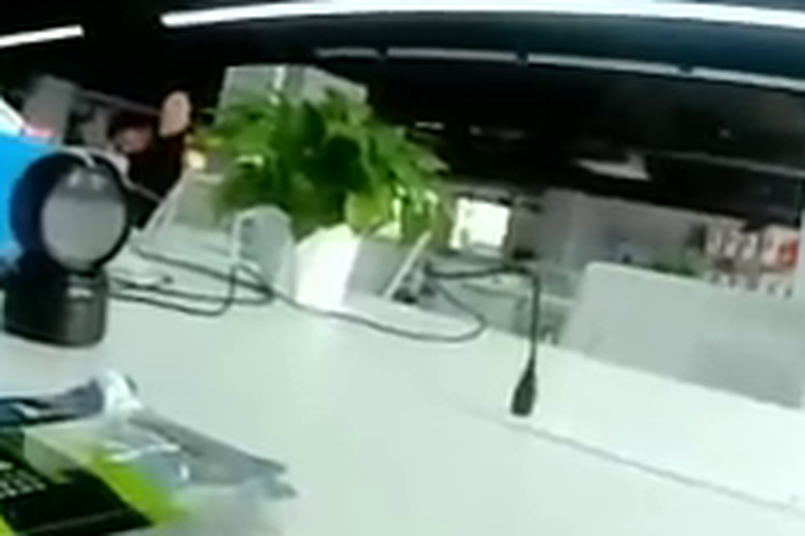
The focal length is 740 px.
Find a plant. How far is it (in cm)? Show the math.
Pixel: (327, 162)
Opposite edges: (225, 166), (442, 166)
Size in the image = 442 - 225 = 217 px
Actual size ≈ 31.3 cm
Distance = focal length · actual size / size in the image = 740 · 31.3 / 217 = 106.7 cm
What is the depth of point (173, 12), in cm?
514.7
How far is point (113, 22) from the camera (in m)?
5.258
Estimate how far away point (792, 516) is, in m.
0.402
